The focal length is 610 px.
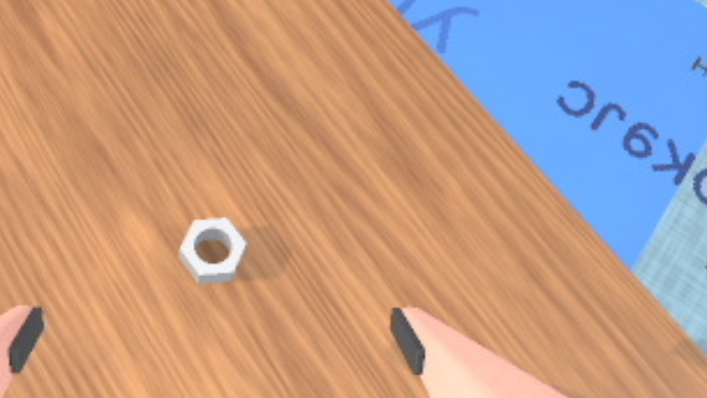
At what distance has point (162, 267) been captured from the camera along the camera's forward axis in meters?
0.199

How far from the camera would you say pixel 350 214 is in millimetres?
226

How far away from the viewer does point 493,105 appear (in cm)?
26.4

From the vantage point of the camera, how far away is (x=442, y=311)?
0.220 m

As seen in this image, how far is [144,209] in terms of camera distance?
205mm

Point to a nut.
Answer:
[218, 234]

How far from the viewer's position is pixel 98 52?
22.6 centimetres

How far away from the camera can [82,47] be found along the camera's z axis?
8.86 inches
